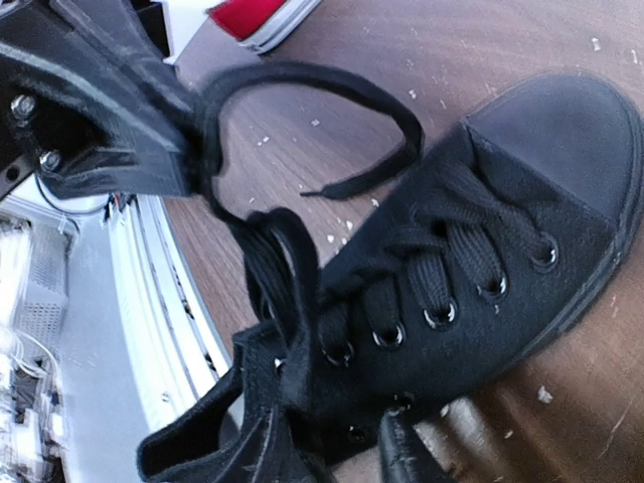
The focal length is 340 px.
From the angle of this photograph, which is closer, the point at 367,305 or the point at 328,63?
the point at 367,305

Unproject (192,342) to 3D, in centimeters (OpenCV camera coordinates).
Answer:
(-10.3, 7.9, 24.0)

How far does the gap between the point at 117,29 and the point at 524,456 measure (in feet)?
0.604

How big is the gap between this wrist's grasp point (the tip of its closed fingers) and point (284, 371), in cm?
2.1

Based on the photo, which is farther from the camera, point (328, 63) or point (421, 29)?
point (328, 63)

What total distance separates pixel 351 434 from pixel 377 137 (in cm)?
15.1

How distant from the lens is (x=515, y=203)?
0.087 metres

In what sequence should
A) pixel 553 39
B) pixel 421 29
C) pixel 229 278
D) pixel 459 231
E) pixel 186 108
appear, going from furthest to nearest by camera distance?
pixel 229 278, pixel 421 29, pixel 553 39, pixel 459 231, pixel 186 108

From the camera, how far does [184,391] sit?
0.745 feet

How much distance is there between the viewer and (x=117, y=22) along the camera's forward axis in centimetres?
6.0

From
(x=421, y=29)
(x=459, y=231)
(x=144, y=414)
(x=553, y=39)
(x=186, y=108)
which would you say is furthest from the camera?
(x=144, y=414)

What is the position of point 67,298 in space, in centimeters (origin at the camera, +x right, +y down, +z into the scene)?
(-56.3, 12.8, 58.6)

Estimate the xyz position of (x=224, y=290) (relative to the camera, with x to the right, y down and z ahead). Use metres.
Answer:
(-0.072, 0.036, 0.232)

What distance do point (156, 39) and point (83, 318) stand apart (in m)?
0.535

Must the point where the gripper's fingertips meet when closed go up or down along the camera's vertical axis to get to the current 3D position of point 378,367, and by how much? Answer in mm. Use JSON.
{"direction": "up", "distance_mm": 17}

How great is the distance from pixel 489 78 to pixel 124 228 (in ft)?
1.484

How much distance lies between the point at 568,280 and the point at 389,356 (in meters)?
0.056

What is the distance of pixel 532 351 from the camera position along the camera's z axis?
0.090 metres

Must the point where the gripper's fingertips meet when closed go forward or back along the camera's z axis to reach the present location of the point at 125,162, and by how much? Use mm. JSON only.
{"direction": "back", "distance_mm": 22}

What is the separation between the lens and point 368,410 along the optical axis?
95mm

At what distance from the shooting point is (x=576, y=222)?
3.03 inches

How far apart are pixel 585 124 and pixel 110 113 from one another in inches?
5.05

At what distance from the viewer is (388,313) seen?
0.094 metres

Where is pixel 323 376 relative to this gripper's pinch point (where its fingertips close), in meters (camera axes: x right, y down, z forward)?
(-0.003, -0.013, 0.006)

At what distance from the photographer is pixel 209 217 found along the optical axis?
10.80 inches

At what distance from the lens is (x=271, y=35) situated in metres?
0.286

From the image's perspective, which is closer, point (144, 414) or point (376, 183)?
point (376, 183)
